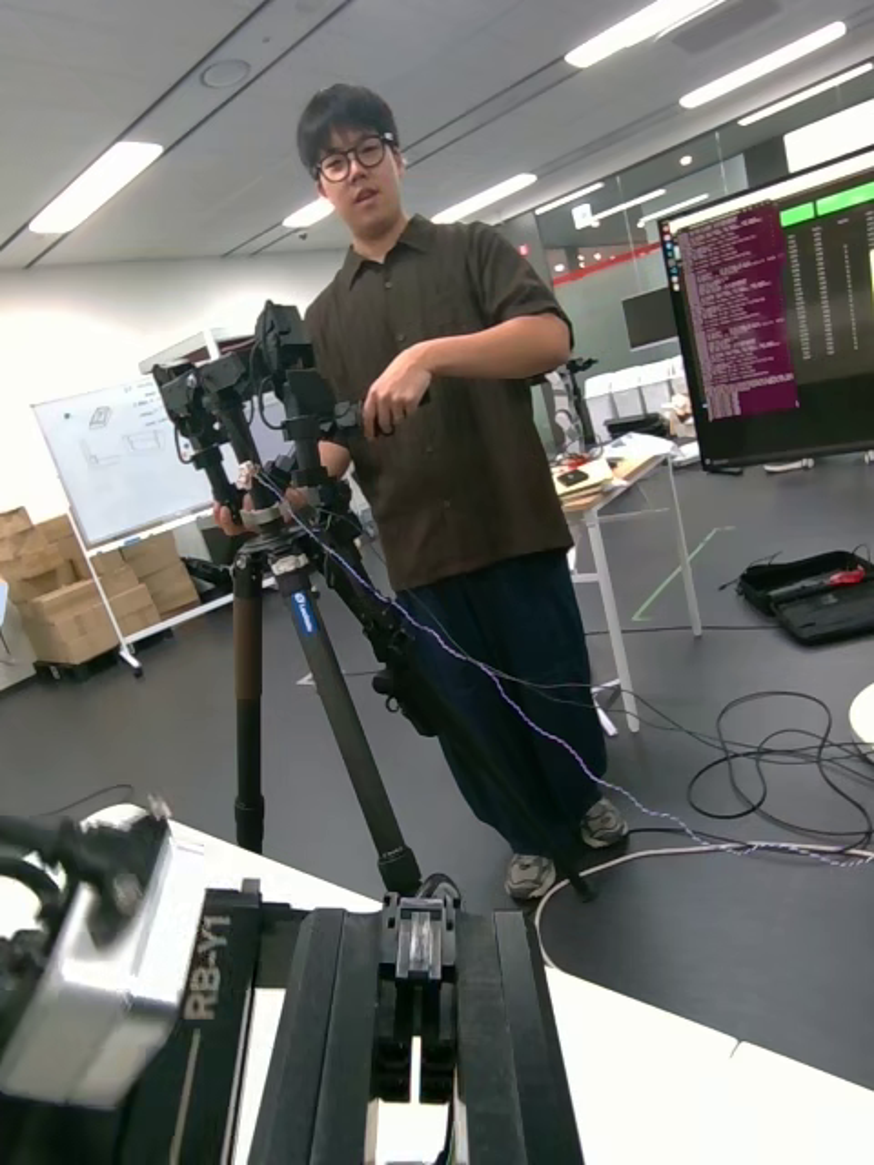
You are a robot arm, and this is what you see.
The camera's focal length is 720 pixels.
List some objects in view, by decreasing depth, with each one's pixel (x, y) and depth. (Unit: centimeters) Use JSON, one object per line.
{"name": "cardboard box", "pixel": [172, 587], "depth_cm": 471.3}
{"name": "cardboard box", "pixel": [148, 557], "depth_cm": 462.9}
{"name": "black computer monitor", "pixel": [649, 315], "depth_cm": 455.7}
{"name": "cardboard box", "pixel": [137, 599], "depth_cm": 448.7}
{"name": "cardboard box", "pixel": [133, 623], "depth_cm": 447.7}
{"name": "cardboard box", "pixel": [124, 579], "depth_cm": 445.2}
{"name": "cardboard box", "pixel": [104, 563], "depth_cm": 439.5}
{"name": "cardboard box", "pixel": [57, 583], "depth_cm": 438.2}
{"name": "cardboard box", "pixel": [59, 528], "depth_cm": 436.3}
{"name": "cardboard box", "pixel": [88, 634], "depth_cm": 430.1}
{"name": "cardboard box", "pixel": [50, 607], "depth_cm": 418.4}
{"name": "whiteboard", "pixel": [121, 472], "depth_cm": 415.0}
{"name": "black bag", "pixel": [802, 596], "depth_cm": 248.3}
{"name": "black computer monitor", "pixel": [712, 417], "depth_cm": 163.2}
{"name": "black eyeglasses", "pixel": [335, 166], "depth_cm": 116.4}
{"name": "black tripod", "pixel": [206, 405], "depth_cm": 96.9}

